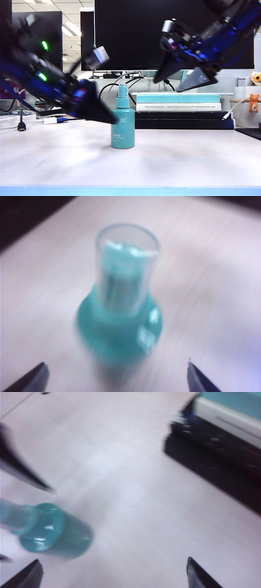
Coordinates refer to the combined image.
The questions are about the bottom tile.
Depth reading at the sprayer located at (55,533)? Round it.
17 cm
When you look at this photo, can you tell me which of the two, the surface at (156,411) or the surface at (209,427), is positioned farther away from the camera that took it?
The surface at (156,411)
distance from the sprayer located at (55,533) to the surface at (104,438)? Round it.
18 cm
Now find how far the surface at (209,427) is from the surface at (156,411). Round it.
12 cm
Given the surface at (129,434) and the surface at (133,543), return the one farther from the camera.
The surface at (129,434)
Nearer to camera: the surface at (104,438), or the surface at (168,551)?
The surface at (168,551)
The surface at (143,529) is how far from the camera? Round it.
22 cm
